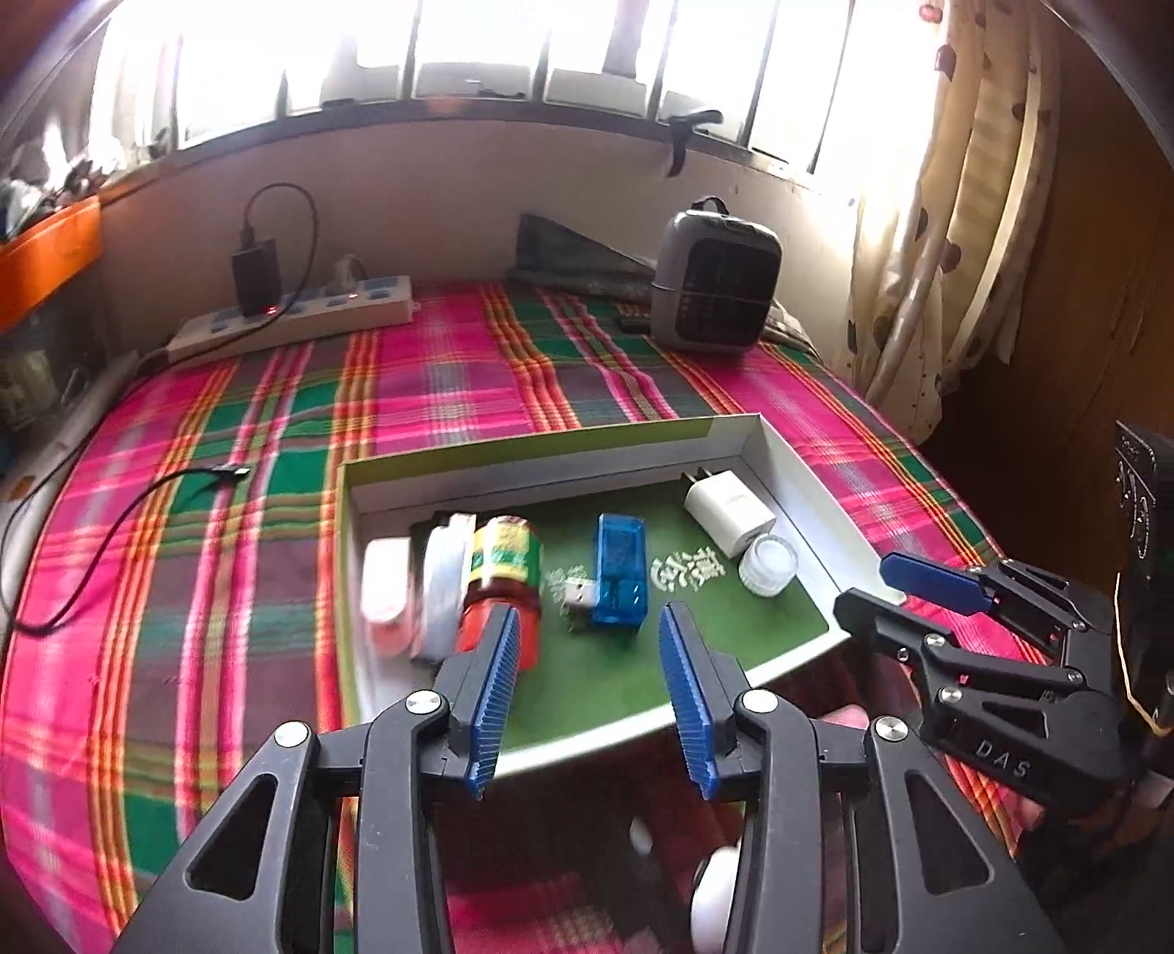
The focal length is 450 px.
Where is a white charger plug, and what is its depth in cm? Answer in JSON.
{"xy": [729, 509], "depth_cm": 22.2}
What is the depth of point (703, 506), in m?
0.229
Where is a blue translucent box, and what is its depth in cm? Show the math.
Position in the image: (621, 569)
Edge pixels: (594, 570), (647, 574)
Size in pixels = sqrt((647 - 594)**2 + (574 - 570)**2) = 53 px
Physical size ~ 2.3 cm
Depth = focal length * physical size / size in pixels = 450 * 2.3 / 53 = 19.5 cm
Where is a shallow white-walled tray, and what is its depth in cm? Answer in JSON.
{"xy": [799, 470], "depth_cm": 24.1}
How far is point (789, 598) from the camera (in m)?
0.214
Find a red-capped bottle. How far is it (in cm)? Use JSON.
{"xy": [507, 565], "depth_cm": 16.7}
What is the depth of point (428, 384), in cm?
29.6
